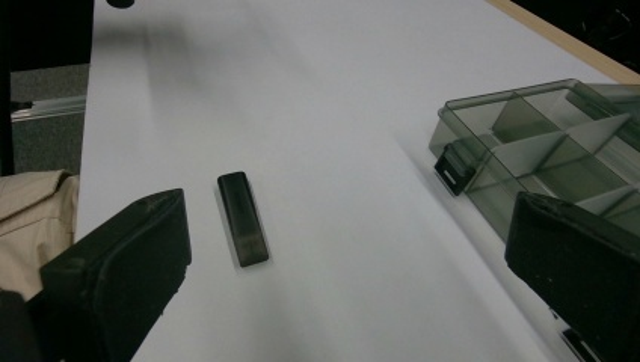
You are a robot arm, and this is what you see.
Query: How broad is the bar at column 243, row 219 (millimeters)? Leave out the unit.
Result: 17
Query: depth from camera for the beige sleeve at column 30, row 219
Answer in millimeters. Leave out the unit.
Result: 253
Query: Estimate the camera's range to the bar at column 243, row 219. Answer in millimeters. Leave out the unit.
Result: 191
